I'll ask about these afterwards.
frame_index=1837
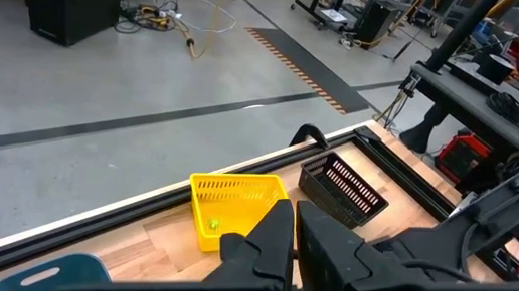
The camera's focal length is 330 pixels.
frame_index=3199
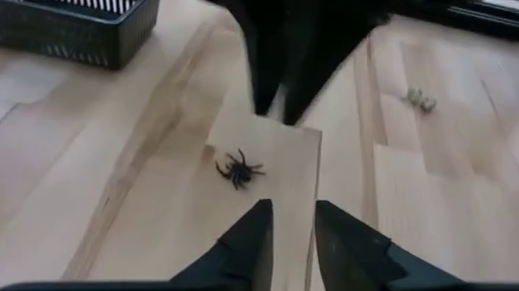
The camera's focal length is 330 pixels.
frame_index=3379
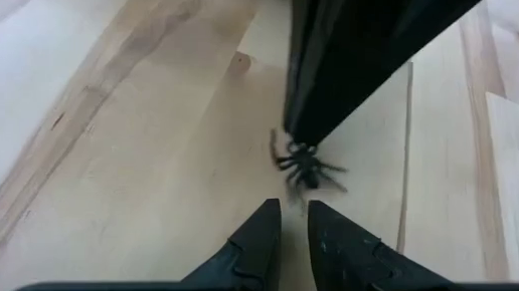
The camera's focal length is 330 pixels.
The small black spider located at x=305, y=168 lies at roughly 0.4 feet from the camera.
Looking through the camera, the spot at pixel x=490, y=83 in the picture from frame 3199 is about 1.2 feet away.
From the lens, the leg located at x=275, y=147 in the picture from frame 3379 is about 0.4 feet away.
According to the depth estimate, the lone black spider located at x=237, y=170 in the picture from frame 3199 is 0.8 feet from the camera.
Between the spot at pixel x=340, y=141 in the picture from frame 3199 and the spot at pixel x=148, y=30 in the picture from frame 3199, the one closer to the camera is the spot at pixel x=340, y=141 in the picture from frame 3199.
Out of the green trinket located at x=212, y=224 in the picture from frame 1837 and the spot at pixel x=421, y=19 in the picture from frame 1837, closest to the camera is the green trinket located at x=212, y=224 in the picture from frame 1837.
